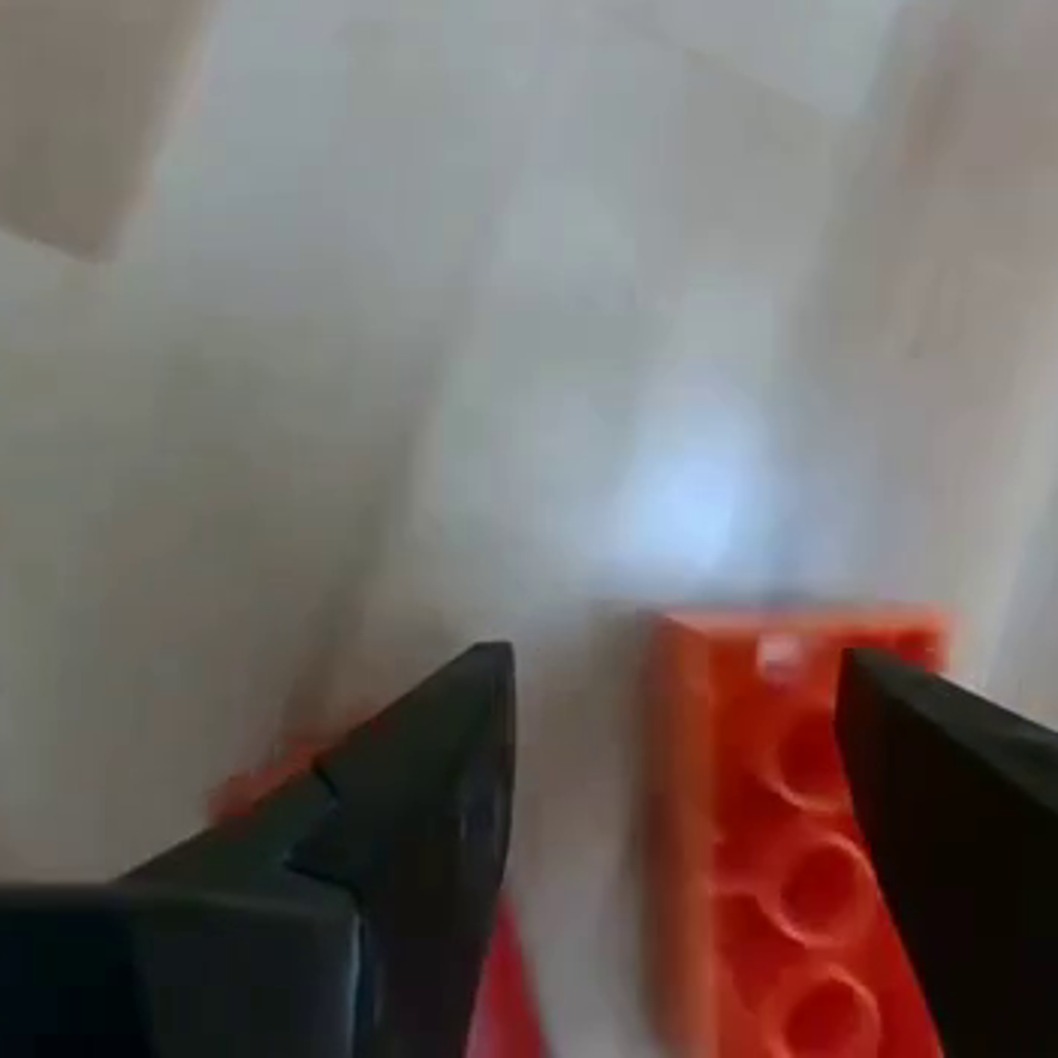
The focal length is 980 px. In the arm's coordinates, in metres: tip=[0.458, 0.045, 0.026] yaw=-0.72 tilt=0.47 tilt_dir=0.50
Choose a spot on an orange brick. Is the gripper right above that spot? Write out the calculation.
Orange brick: at (785, 848)
Spot straight below the gripper: (664, 675)
Offset right in the image ≈ 0.014 m
Offset up in the image ≈ -0.021 m
Image right, in the arm's axes = (cos(yaw), sin(yaw)) = (cos(-0.72), sin(-0.72)) = (0.752, -0.659)
Image up, in the arm's axes = (-sin(yaw), cos(yaw)) = (0.659, 0.752)
Move = offset right × image right + offset up × image up = 0.014 × (0.752, -0.659) + (-0.021) × (0.659, 0.752) = (-0.003, -0.025) m
Goal = tip + move = (0.458, 0.045) + (-0.003, -0.025) = (0.455, 0.020) m
Length of the move = √((-0.003)² + (-0.025)²) = 0.025 m
Lined up (within 0.02 m)? 0.025 ≥ 0.02, so no
